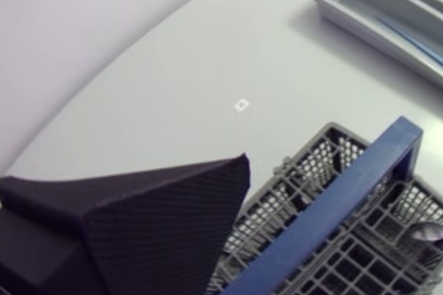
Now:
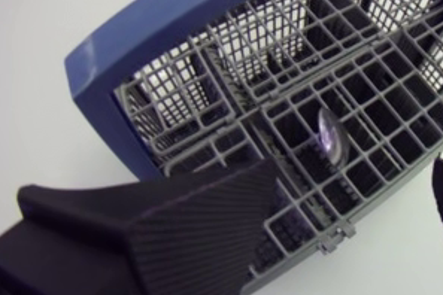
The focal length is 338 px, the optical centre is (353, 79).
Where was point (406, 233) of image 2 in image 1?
out of view
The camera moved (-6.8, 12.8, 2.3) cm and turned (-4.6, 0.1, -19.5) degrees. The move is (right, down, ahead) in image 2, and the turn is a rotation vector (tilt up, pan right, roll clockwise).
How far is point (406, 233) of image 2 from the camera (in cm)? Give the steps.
In image 1: out of view, so can't triangulate
Depth ~ 26.2 cm
